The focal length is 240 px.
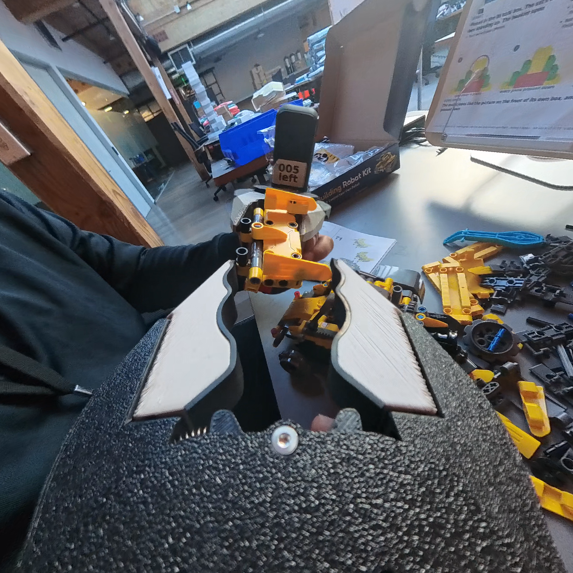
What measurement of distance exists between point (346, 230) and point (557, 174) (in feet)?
1.023

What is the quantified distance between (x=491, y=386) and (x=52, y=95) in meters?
5.385

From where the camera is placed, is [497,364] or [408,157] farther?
[408,157]

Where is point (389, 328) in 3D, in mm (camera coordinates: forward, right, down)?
(87, 37, 15)

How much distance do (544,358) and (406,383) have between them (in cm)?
22.9

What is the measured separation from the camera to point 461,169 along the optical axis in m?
0.470

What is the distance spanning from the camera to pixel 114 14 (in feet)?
11.731

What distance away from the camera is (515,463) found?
5.2 centimetres

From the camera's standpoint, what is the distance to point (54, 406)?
0.215 meters

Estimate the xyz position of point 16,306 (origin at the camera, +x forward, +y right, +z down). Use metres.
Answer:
(0.234, -0.262, 0.020)

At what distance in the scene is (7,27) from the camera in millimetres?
3055

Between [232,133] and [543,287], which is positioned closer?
[543,287]

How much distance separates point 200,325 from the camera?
0.087m

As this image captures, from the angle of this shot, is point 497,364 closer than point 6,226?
Yes

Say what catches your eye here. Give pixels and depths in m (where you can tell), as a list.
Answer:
- open kit box (356,173): 0.519 m
- monitor (502,68): 0.349 m
- instruction booklet (359,248): 0.398 m
- partly built yellow model (313,313)
- assembly (279,248): 0.152 m
- grey table (434,211): 0.406 m

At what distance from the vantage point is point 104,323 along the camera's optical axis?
304 mm

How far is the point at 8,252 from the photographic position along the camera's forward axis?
9.79 inches

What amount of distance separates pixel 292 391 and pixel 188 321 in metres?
0.206
